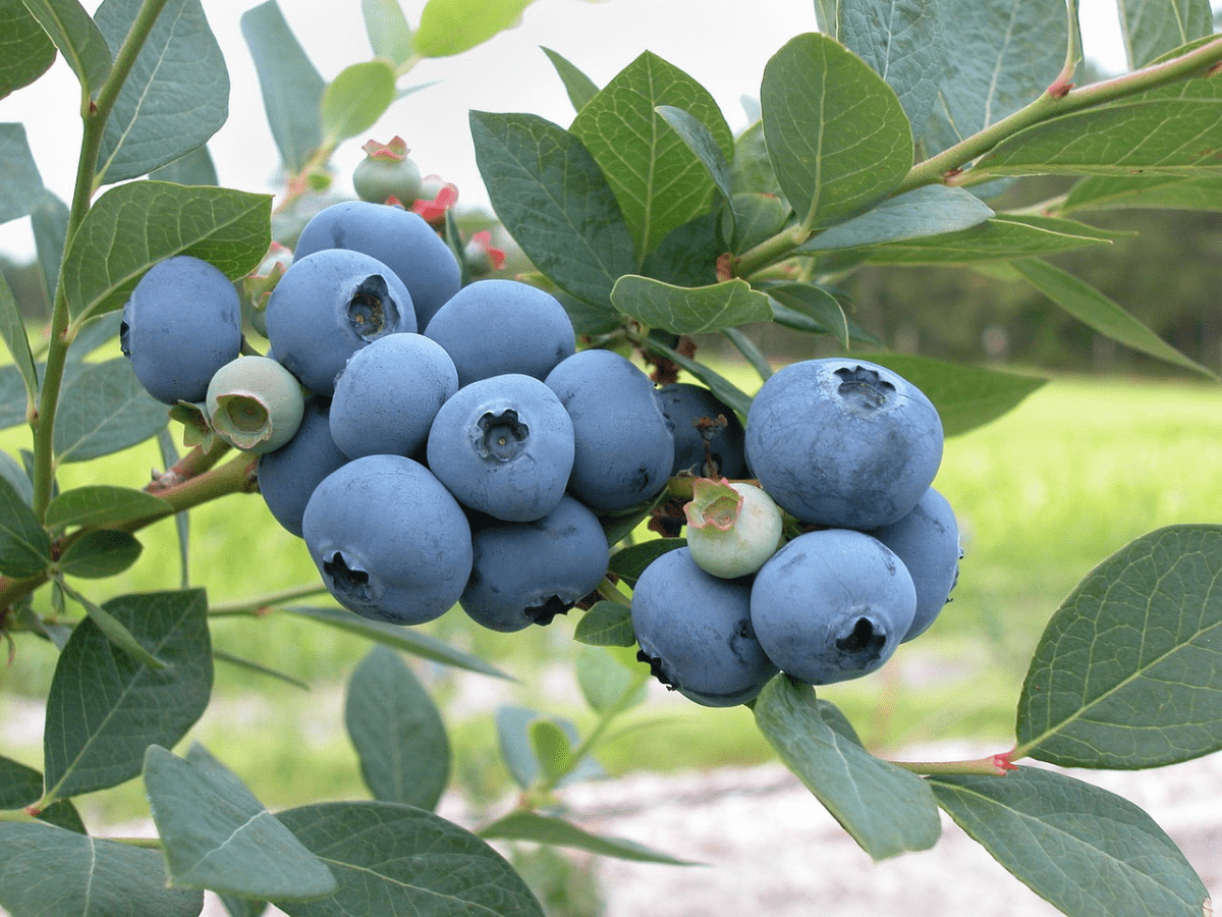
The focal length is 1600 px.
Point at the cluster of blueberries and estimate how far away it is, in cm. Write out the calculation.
Position in the image: (555, 451)
Opposite edges: (127, 323), (946, 586)
Size in pixels = √((946 - 127)² + (586 - 323)²) = 860 px
Actual size ≈ 8.0 cm
Distance from the camera = focal length × actual size / size in pixels = 1600 × 8.0 / 860 = 14.9 cm
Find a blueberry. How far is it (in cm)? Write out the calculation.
Position in the image: (842, 442)
Opposite edges: (746, 421), (940, 463)
Size in pixels = √((940 - 746)² + (463 - 421)²) = 198 px
Actual size ≈ 1.8 cm
Distance from the camera = focal length × actual size / size in pixels = 1600 × 1.8 / 198 = 14.5 cm
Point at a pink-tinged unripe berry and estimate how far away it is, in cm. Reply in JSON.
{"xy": [731, 527], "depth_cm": 14.3}
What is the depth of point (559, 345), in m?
0.160
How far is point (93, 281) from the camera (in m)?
0.164
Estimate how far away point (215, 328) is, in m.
0.157
